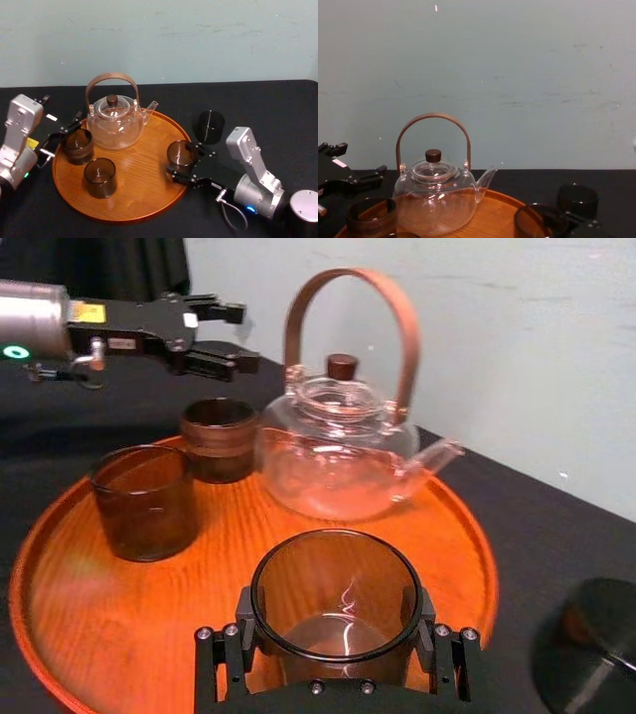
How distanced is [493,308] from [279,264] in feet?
1.299

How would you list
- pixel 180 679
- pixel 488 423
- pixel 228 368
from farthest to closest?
1. pixel 488 423
2. pixel 228 368
3. pixel 180 679

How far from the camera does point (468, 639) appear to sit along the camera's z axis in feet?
0.488

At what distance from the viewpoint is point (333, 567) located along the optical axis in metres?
0.192

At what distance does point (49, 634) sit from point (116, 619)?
3.4 centimetres

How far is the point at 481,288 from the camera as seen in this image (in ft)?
1.378

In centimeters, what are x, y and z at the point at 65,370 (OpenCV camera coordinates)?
(-22.8, -9.9, 34.6)

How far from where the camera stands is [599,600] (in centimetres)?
20.1

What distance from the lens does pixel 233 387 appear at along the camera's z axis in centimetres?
59.9

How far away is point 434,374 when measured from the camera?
1.618ft

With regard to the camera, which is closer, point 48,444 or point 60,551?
point 60,551

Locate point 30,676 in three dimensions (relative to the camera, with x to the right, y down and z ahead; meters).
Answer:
(-0.152, 0.102, 0.203)

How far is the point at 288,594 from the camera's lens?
188 mm

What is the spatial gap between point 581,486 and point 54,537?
485 mm

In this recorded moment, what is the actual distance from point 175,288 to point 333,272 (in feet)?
2.570

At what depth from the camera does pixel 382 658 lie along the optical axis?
0.147 m

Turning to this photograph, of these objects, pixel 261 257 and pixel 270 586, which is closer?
pixel 270 586

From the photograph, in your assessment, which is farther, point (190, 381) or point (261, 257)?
point (261, 257)

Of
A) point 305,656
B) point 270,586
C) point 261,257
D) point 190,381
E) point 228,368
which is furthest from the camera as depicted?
point 261,257

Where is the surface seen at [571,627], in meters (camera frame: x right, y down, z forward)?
(0.126, 0.073, 0.195)

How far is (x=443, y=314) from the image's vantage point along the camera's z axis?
0.461 m

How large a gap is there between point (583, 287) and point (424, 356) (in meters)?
0.180

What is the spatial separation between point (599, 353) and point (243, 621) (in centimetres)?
39.4
